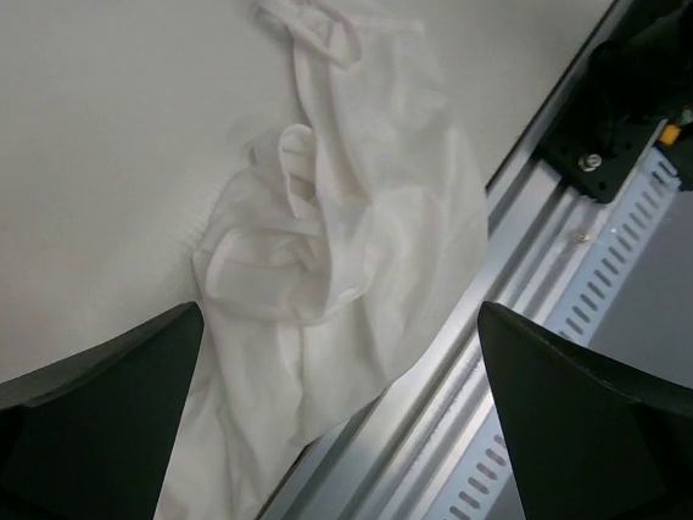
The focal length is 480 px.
viewer distance to the aluminium frame rail at (443,392): 12.3 inches
depth order point (46,178) vs point (692,246) - farther: point (692,246)
distant one of point (369,205), point (601,295): point (601,295)
camera range gap point (543,124) over point (570,467): 10.0 inches
point (130,117) depth (from camera): 10.7 inches
